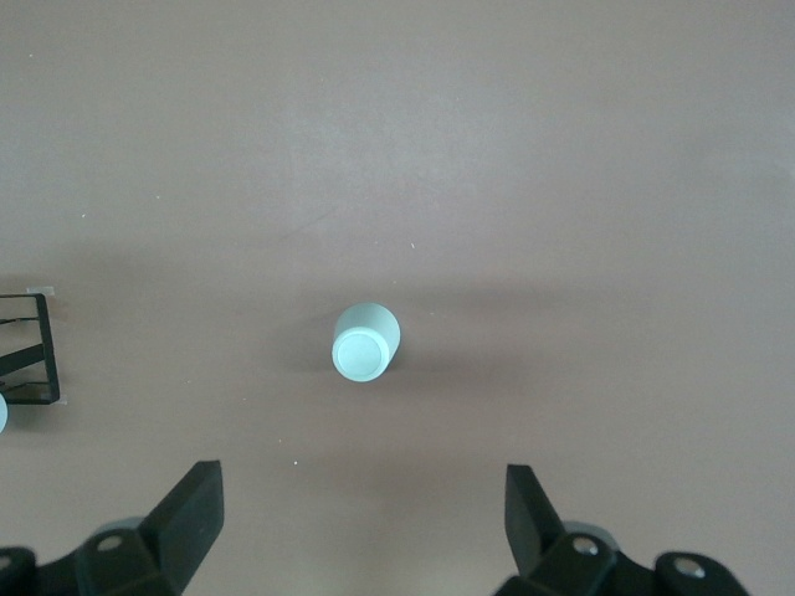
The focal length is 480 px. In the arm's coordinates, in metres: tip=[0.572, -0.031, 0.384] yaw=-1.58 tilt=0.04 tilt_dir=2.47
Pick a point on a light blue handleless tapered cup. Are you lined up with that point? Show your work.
Light blue handleless tapered cup: at (368, 329)
Going straight down, the gripper lands at: (396, 302)
Offset right in the image ≈ -0.025 m
Offset up in the image ≈ -0.014 m
Image right, in the arm's axes = (cos(yaw), sin(yaw)) = (cos(-1.58), sin(-1.58)) = (-0.009, -1.000)
Image up, in the arm's axes = (-sin(yaw), cos(yaw)) = (1.000, -0.009)
Move = offset right × image right + offset up × image up = -0.025 × (-0.009, -1.000) + (-0.014) × (1.000, -0.009) = (-0.014, 0.025) m
New position = tip + move = (0.572, -0.031) + (-0.014, 0.025) = (0.558, -0.006) m
Length of the move = √((-0.014)² + 0.025²) = 0.029 m
Lined up (within 0.02 m)? 0.029 ≥ 0.02, so no
